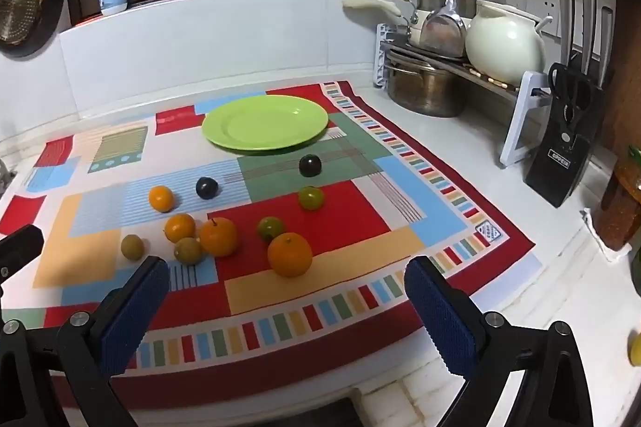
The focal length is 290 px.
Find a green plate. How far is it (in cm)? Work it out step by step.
Location: (265, 122)
Edges: (203, 122), (327, 122)
Size in the image = 327 − 203 = 124 px
Real size ≈ 21.7 cm
Depth = focal length × real size ÷ size in the image = 290 × 21.7 ÷ 124 = 50.8 cm
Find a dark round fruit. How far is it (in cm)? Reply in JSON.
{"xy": [206, 187], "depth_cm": 33.7}
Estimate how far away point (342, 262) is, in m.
0.263
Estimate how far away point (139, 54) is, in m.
0.489
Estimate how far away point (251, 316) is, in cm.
21.8
